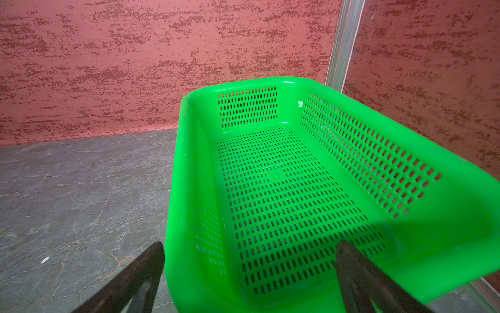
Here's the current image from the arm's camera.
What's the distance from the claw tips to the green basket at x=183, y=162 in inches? 4.4
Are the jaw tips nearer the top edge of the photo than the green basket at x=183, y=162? no
